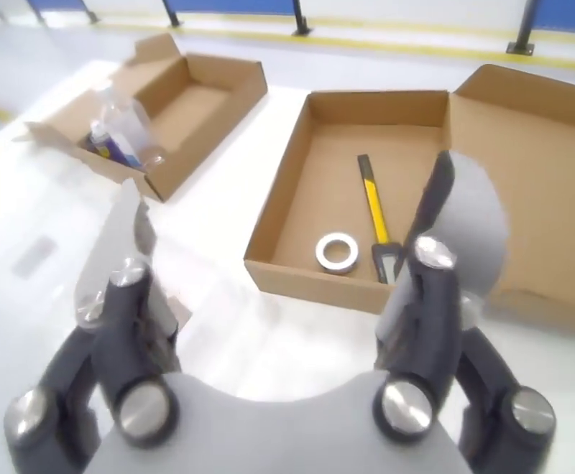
Question: Does pixel x=427, y=357 sit beyond the 2 inches mark from the camera?
Answer: yes

Question: Tell me how far into the scene pixel x=292, y=248 sits, measured from the camera. A rough figure will do.
Answer: Looks like 18 inches.

Question: Who's farther from the camera here, pixel x=495, y=12 or pixel x=178, y=59?
Answer: I'd go with pixel x=495, y=12.

Question: What's the depth to pixel x=385, y=264? A rough figure will do.
Answer: 16 inches from the camera.

Question: Give me the range from the camera to pixel x=193, y=182. A rough figure will do.
Answer: 23 inches, roughly.

Question: At what distance from the camera does pixel x=395, y=115 appear? A rough figure will do.
Answer: Pixel x=395, y=115 sits about 21 inches away.

